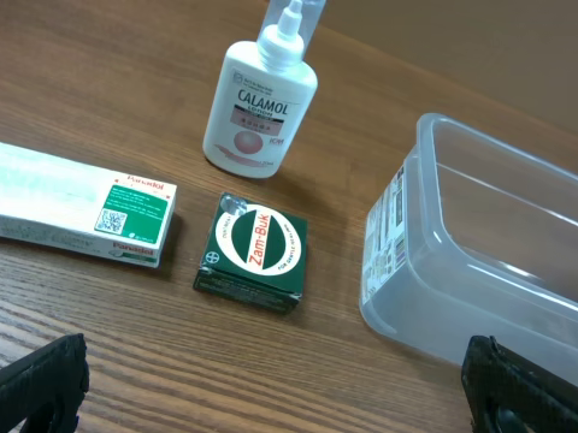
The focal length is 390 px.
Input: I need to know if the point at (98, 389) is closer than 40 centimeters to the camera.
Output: yes
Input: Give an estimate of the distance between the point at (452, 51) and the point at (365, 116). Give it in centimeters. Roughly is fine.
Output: 23 centimeters
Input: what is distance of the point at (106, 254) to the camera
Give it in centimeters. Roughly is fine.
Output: 22 centimeters
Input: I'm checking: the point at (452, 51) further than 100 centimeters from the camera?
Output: no
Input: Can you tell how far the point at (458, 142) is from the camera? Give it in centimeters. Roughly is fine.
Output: 27 centimeters
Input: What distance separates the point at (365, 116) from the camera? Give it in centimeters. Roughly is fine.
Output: 44 centimeters
